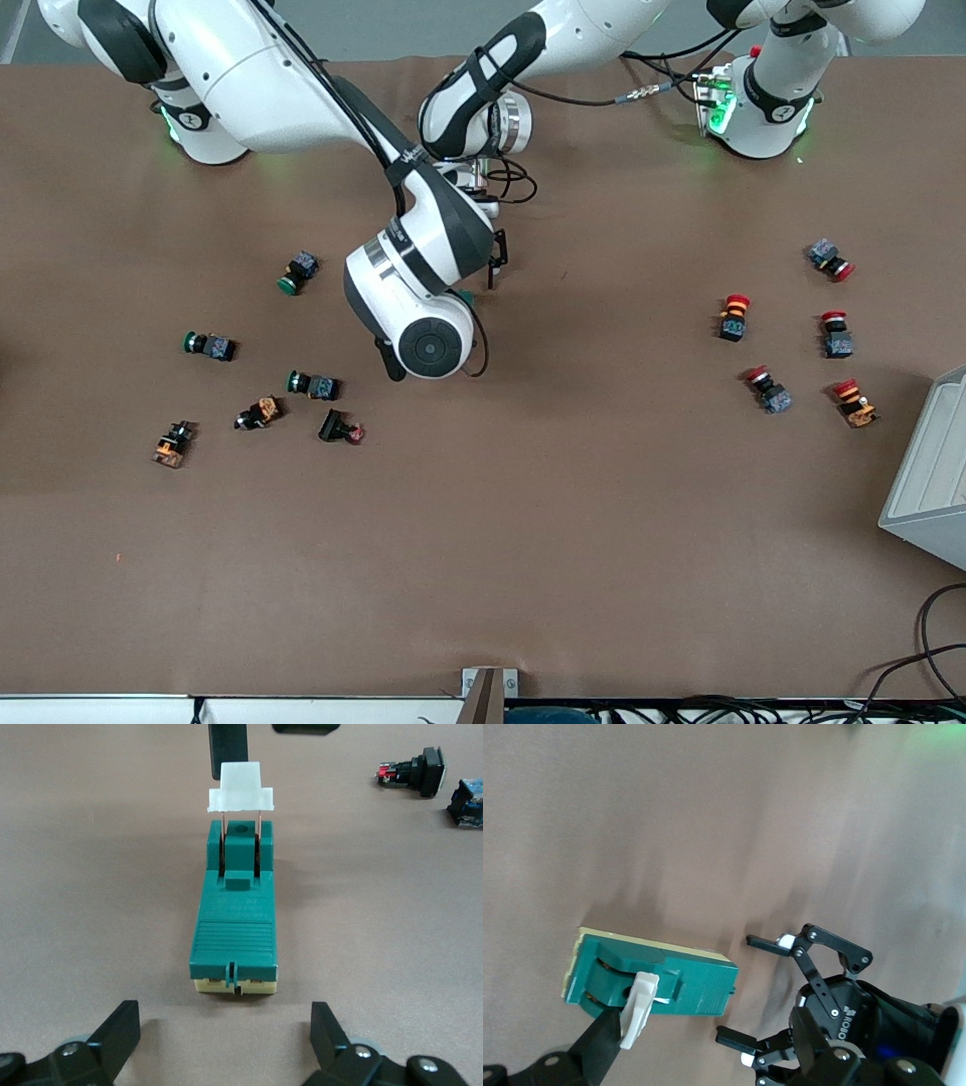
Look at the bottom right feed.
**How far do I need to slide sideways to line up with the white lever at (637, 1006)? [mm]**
Probably 34mm to the left.

